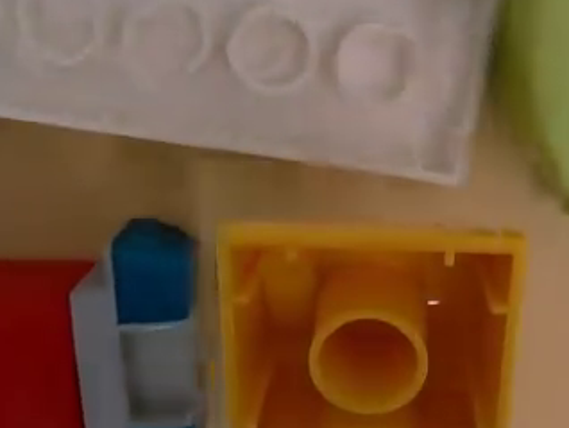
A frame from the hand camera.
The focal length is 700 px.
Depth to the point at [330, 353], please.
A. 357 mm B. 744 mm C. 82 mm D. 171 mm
C. 82 mm
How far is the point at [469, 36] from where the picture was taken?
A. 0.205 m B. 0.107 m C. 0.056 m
B. 0.107 m
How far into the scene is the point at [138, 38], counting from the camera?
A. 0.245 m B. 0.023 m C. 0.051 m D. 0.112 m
D. 0.112 m
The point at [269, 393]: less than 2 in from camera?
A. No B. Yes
A. No
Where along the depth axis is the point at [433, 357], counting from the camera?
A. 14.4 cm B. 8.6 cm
B. 8.6 cm
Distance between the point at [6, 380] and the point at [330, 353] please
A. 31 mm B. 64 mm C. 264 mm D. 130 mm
B. 64 mm
